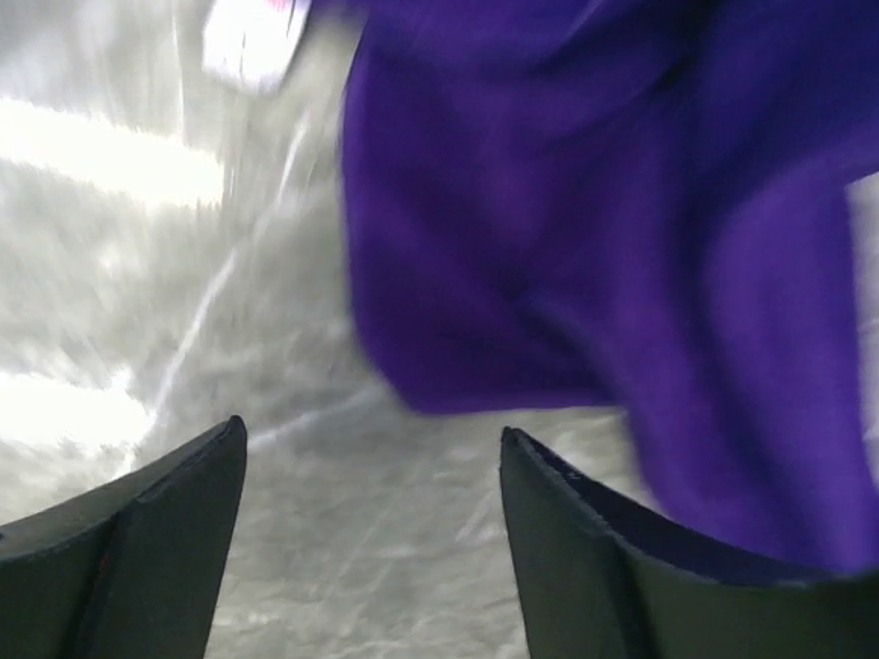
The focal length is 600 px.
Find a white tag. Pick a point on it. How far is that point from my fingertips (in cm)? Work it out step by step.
Where the fingertips would meet: at (371, 438), depth ~ 14.9 cm
White tag: at (253, 37), depth ~ 17.9 cm
Forward = object depth - fingertip depth = 17.9 - 14.9 = 3.0 cm
Right of the fingertips ~ -3.7 cm
Down from the fingertips ~ -11.8 cm
Straight-line distance = sqrt(forward**2 + right**2 + down**2) = sqrt(3.0**2 + (-3.7)**2 + (-11.8)**2) = 12.7 cm
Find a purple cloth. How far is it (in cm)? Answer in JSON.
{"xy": [597, 208], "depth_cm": 21.0}
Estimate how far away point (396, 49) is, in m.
0.19
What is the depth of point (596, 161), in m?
0.21
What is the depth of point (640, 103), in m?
0.20
